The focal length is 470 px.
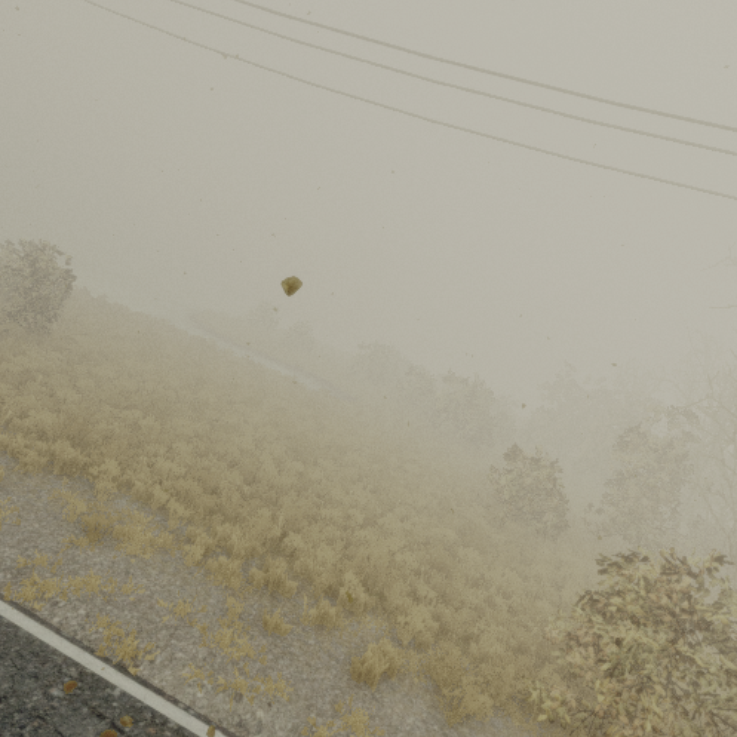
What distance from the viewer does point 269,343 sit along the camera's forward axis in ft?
109

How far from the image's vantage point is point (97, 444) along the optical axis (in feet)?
30.2

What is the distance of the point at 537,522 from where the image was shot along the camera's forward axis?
15.2m

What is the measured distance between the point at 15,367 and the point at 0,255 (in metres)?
9.93

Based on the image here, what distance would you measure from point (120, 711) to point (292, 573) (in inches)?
160

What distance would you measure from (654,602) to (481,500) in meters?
8.76

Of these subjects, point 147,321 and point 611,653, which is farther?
point 147,321

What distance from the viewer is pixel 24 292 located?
604 inches

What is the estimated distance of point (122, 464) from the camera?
9.39 meters

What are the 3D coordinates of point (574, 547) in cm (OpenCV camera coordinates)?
(651, 574, 1500)

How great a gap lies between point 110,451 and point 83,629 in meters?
4.40

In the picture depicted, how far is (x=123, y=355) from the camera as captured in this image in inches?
696

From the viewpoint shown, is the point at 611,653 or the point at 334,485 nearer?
the point at 611,653

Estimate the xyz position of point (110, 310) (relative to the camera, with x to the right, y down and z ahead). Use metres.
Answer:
(-13.48, -2.92, 24.48)

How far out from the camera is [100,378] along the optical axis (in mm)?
13855

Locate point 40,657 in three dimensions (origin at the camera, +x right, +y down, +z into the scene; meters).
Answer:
(-3.52, 3.13, 4.86)

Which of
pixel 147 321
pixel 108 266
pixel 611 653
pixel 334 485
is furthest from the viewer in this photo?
pixel 108 266

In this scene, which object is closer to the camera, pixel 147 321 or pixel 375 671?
pixel 375 671

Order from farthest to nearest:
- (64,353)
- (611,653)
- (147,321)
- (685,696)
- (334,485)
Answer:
1. (147,321)
2. (64,353)
3. (334,485)
4. (685,696)
5. (611,653)

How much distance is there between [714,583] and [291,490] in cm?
837

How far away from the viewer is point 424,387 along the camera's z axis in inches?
1132

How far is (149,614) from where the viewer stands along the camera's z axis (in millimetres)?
6205

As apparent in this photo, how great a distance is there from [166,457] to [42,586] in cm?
522
